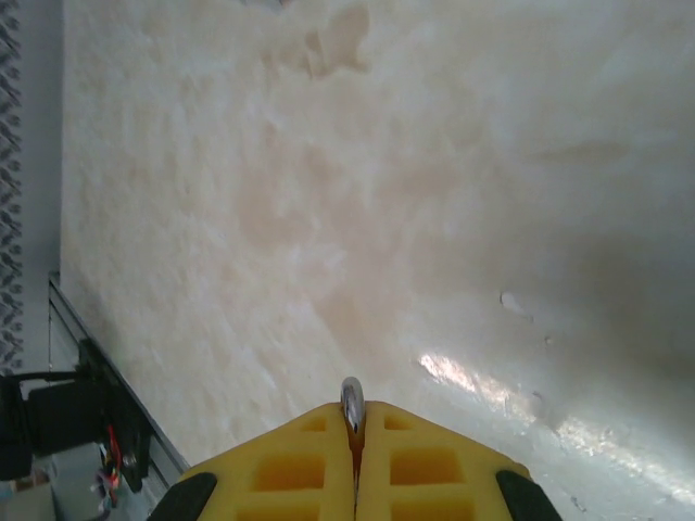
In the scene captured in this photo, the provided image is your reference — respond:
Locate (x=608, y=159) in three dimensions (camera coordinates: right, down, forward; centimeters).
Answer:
(6.8, -2.8, 11.0)

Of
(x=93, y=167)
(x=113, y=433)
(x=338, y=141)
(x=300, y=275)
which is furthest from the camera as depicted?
(x=93, y=167)

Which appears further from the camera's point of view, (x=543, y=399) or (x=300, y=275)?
(x=300, y=275)

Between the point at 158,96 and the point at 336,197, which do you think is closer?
the point at 336,197

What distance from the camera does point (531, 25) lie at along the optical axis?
122 mm

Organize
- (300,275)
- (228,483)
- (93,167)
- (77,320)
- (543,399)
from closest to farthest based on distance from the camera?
(228,483) → (543,399) → (300,275) → (93,167) → (77,320)

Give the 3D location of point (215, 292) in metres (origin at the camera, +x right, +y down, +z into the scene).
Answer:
(-0.082, 0.017, 0.266)

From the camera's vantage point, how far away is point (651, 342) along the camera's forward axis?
0.344ft

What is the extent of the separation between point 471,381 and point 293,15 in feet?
0.589

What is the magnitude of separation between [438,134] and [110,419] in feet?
1.345

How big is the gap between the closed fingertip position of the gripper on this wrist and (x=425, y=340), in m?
0.067

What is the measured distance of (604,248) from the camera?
11.2 cm

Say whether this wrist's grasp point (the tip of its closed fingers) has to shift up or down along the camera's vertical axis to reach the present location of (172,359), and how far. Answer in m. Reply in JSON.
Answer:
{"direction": "down", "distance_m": 0.036}

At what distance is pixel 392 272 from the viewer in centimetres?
16.4

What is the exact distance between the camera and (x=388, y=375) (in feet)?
0.548

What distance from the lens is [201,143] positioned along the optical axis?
0.272 m

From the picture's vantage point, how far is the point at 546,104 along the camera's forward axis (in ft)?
0.395

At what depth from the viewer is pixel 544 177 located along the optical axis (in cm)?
12.2

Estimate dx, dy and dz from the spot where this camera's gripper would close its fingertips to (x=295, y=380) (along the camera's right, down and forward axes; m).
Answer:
(-0.026, 0.022, 0.117)

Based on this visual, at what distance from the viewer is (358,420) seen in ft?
0.264

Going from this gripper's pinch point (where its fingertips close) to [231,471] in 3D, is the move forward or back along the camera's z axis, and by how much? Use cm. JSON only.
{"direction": "back", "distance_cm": 2.9}

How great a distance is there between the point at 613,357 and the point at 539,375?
0.021 m

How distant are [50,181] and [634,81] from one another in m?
0.713

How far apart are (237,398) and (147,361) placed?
14.7 centimetres

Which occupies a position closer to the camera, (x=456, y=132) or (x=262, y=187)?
(x=456, y=132)

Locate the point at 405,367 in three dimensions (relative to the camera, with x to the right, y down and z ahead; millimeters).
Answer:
(22, 38, 161)

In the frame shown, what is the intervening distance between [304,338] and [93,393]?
31.0cm
